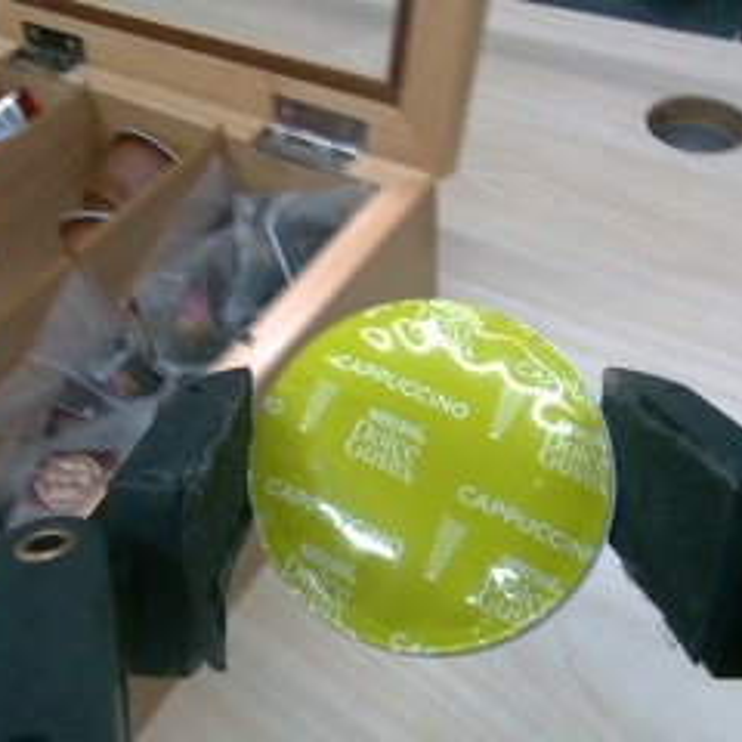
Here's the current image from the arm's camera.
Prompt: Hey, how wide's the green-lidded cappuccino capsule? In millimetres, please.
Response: approximately 45 millimeters

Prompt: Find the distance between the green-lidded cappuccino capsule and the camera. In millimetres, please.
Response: approximately 83 millimeters

